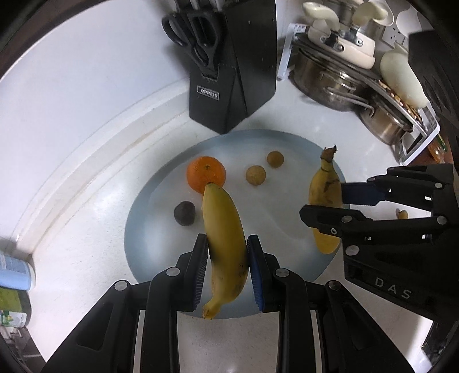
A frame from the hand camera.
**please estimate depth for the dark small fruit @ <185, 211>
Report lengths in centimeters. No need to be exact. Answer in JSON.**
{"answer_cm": 19}

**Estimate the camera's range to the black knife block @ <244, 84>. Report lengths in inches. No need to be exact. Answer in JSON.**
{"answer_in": 8}

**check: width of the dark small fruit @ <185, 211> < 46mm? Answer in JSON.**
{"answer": true}

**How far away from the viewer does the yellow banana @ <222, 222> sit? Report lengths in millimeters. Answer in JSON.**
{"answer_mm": 111}

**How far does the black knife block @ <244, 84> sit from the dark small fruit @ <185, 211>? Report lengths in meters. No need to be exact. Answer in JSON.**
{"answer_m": 0.19}

